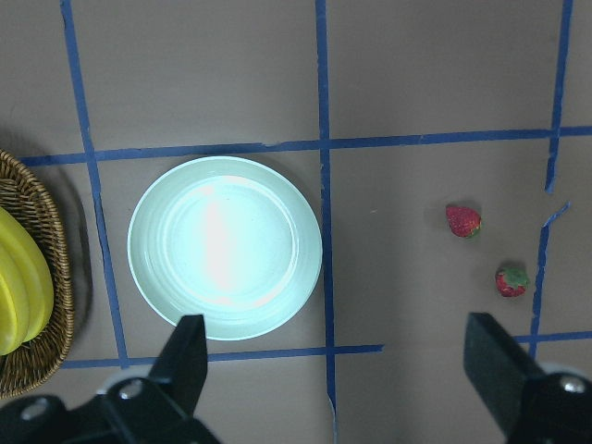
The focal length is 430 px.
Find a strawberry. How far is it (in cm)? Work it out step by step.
Position in the image: (463, 219)
Edges: (448, 221), (480, 221)
Size in the image = 480 − 448 = 32 px
True size ≈ 3.1 cm
Distance from the camera = focal length × true size ÷ size in the image = 430 × 3.1 ÷ 32 = 41.7 cm
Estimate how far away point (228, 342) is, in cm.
49.5
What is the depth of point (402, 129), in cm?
44.1
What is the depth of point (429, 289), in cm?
48.6
